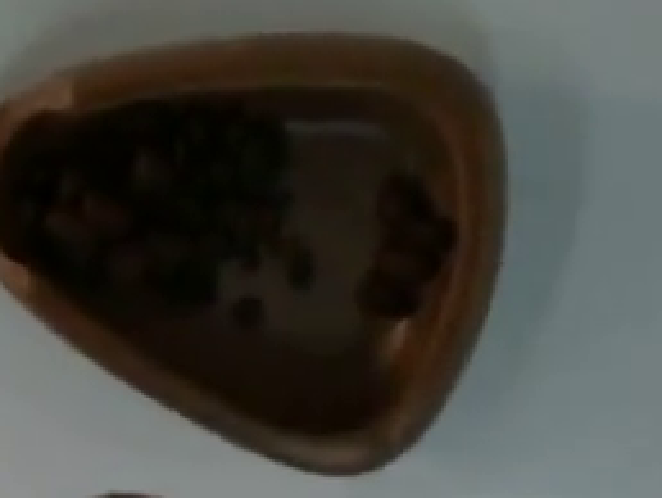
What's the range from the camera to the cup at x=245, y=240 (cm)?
Approximately 28.4 centimeters.
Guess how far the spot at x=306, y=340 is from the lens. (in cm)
Approximately 28.6 centimeters.
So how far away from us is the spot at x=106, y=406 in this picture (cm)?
Approximately 29.7 centimeters.
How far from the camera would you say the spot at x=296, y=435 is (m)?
Approximately 0.274 meters.
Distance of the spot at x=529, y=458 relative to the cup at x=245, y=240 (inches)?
Approximately 2.7 inches.
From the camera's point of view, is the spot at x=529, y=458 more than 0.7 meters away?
No.
